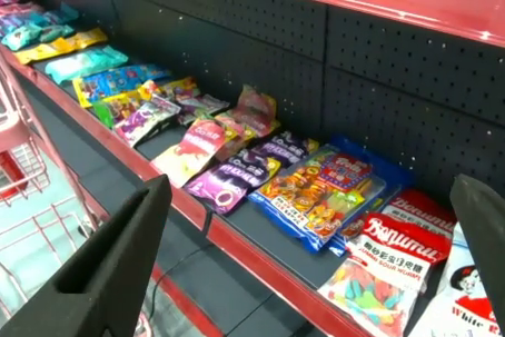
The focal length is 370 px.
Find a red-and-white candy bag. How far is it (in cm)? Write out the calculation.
Position in the image: (375, 284)
Opposite edges: (358, 322), (407, 223)
Apparent size = √((407 - 358)² + (322 - 223)²) = 110 px
Physical size ≈ 16.3 cm
Distance from the camera = focal length × physical size / apparent size = 370 × 16.3 / 110 = 54.8 cm
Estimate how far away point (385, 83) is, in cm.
61.3
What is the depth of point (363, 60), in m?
0.619
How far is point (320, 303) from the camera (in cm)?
51.6
